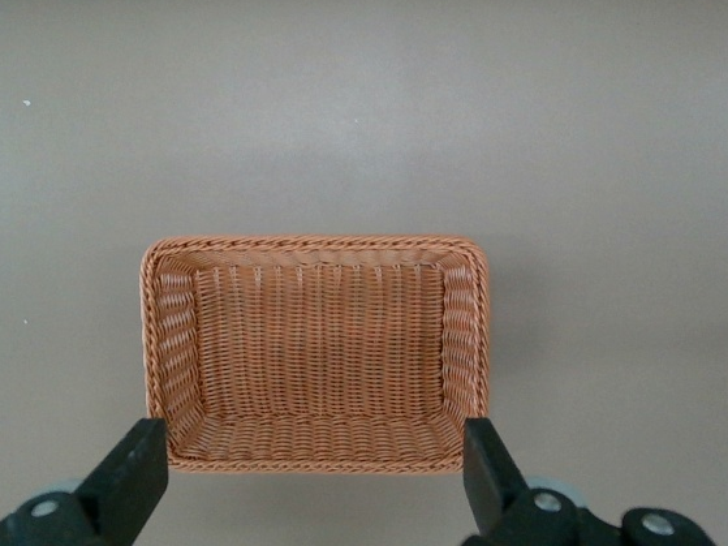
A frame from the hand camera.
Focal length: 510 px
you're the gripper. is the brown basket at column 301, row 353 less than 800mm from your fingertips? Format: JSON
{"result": true}
